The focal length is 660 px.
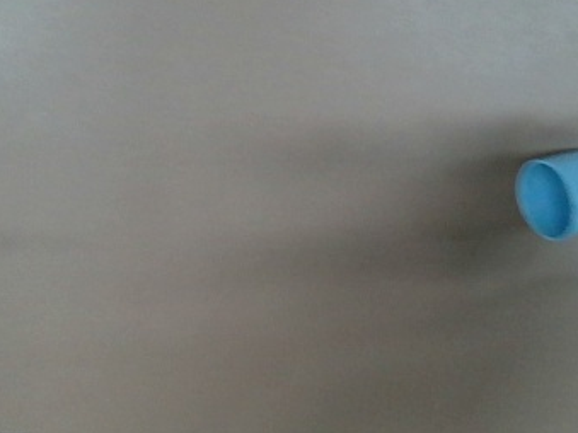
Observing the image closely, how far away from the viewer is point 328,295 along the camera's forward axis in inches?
25.09

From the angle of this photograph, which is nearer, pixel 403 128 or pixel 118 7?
pixel 118 7

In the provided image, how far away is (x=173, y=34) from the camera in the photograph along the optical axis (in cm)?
56.0

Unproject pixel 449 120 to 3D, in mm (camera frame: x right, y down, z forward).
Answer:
(150, -90, 628)

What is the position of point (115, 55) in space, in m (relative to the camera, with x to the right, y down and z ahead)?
(-0.147, -0.136, 0.554)

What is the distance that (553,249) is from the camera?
0.68 metres

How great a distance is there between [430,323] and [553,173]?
0.19 m

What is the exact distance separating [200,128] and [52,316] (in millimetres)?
215

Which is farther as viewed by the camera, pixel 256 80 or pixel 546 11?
pixel 546 11

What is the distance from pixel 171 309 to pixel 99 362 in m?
0.08

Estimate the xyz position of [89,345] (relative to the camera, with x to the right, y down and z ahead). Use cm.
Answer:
(-18.3, 11.8, 59.8)

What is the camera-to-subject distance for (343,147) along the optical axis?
0.61 meters

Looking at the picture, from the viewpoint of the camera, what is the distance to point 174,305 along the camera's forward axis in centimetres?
60.8

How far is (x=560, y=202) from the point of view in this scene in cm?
62.1

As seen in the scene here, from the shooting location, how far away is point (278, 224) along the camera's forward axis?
0.61 metres

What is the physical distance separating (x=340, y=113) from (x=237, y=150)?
0.10 m

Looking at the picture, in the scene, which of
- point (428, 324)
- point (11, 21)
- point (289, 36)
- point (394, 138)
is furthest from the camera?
point (428, 324)

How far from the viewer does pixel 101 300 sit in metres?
0.59

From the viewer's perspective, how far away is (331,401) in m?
0.66

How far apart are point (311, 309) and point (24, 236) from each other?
10.65 inches

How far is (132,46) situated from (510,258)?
0.42 meters

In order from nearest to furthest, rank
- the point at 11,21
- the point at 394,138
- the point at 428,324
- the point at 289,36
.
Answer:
1. the point at 11,21
2. the point at 289,36
3. the point at 394,138
4. the point at 428,324

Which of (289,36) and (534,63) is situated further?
(534,63)
